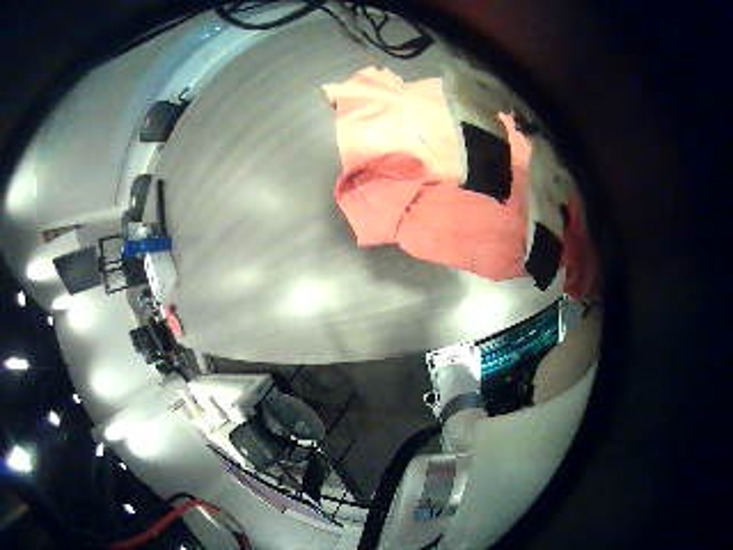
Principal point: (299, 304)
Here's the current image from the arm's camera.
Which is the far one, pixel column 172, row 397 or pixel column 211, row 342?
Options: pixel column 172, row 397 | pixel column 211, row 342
pixel column 172, row 397
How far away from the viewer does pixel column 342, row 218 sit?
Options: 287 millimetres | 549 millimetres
287 millimetres
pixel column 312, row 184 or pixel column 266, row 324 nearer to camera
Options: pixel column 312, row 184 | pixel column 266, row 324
pixel column 312, row 184
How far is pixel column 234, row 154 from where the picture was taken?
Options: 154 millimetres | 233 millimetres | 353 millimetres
353 millimetres
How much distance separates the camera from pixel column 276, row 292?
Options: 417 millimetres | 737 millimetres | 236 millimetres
417 millimetres
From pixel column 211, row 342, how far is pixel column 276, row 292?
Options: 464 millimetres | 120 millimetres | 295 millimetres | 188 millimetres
464 millimetres
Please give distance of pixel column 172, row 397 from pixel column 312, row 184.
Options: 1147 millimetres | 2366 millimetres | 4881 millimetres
4881 millimetres
